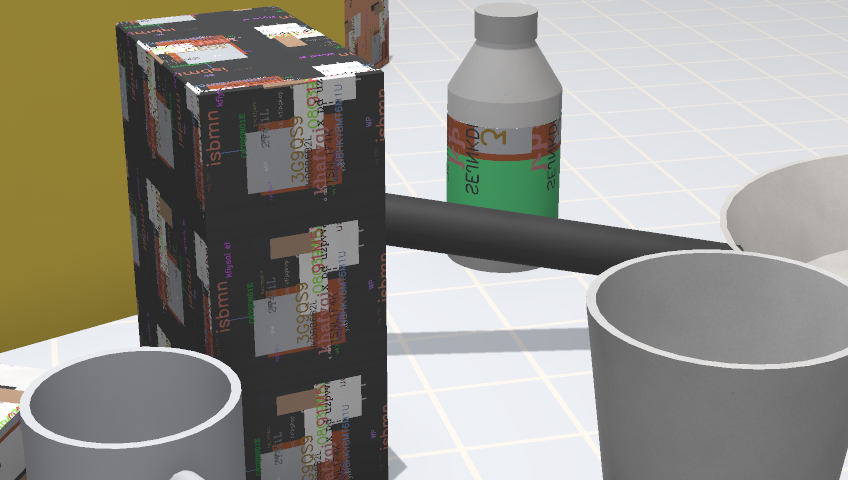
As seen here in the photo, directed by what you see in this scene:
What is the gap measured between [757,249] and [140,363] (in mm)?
339

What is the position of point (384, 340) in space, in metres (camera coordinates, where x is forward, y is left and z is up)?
(0.544, 0.014, -0.036)

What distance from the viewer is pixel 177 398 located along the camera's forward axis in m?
0.493

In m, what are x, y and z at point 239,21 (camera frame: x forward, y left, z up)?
(0.570, 0.068, 0.081)

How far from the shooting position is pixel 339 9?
28.49 inches

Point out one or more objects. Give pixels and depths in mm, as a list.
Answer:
- bottle (504,123): 722 mm

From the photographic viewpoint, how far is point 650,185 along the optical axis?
0.867m

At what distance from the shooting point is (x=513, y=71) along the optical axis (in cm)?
72.1

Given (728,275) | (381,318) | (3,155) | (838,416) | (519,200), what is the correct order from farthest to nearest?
(519,200)
(3,155)
(381,318)
(728,275)
(838,416)

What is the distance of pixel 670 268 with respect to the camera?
50.0 centimetres

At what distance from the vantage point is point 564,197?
849mm

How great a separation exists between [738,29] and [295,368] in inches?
29.71

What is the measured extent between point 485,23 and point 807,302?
0.909 ft

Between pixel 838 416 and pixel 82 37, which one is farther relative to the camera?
pixel 82 37

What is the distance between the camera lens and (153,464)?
1.425ft

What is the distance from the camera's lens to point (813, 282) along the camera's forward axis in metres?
0.488

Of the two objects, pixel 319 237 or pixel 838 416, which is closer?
pixel 838 416

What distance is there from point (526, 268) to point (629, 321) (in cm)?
25.7
